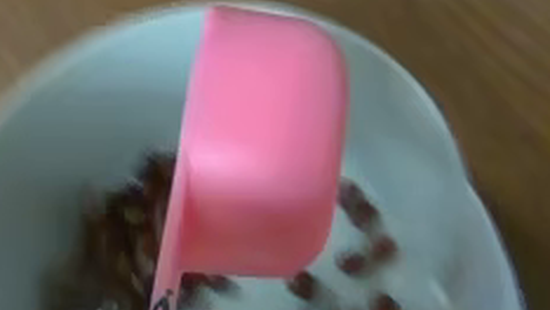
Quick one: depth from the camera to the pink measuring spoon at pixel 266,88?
11.6 centimetres.
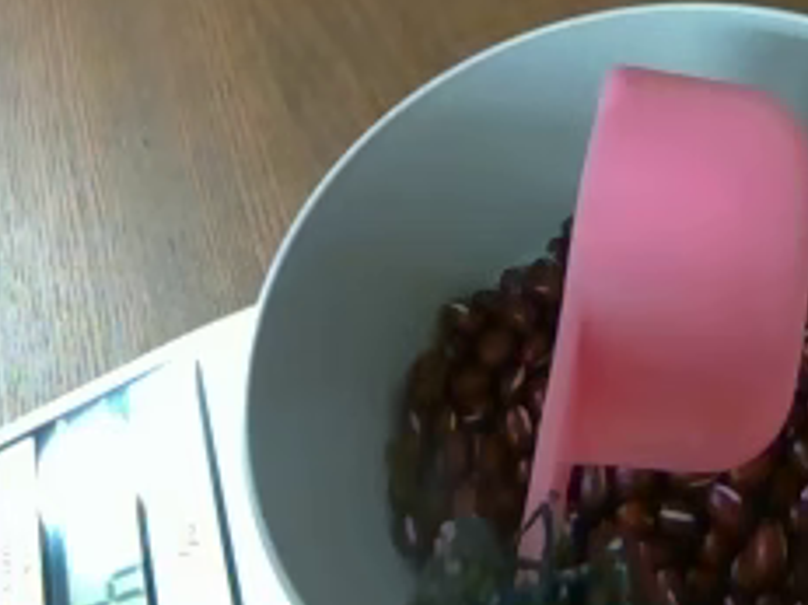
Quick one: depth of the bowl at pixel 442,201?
19.8 centimetres.
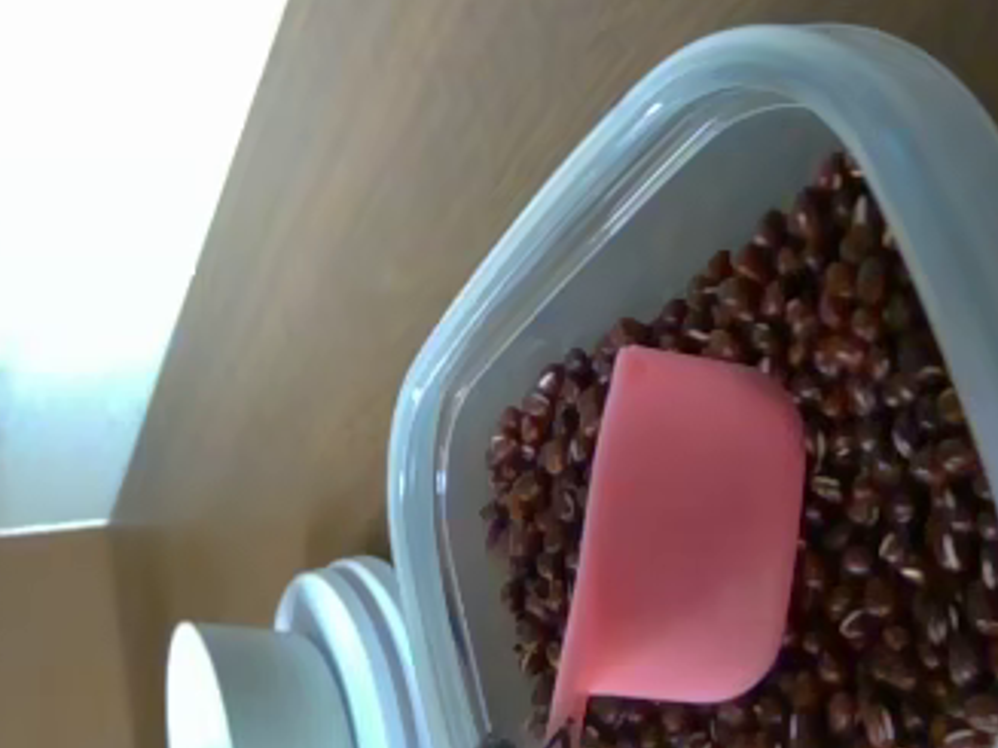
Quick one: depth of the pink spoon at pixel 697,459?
11.4 centimetres.
